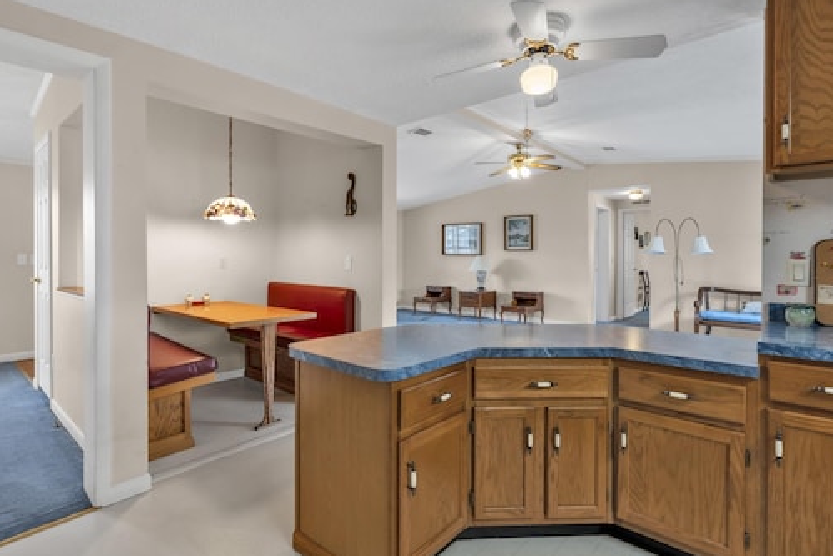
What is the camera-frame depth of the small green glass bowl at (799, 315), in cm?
197.6
